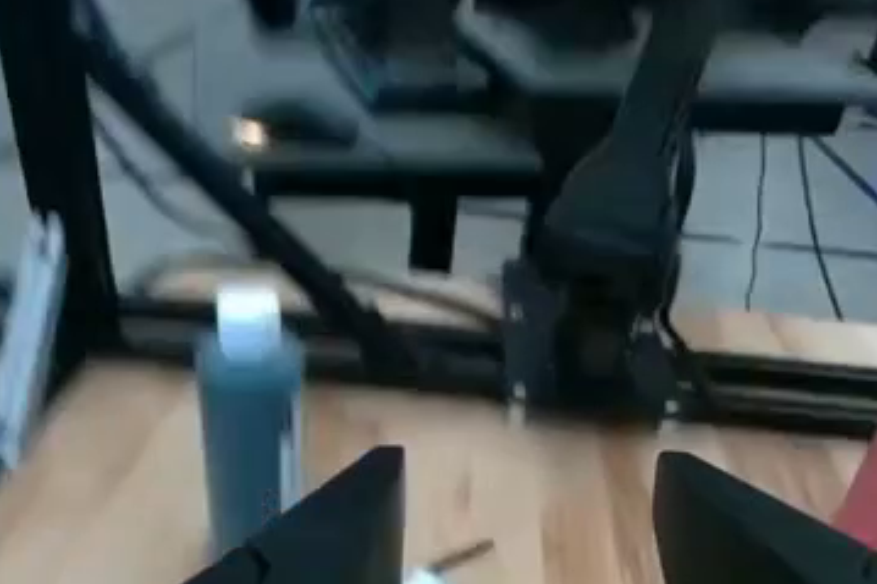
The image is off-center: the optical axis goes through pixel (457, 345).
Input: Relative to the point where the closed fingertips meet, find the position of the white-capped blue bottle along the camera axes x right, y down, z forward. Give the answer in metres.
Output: (-0.102, -0.014, 0.239)
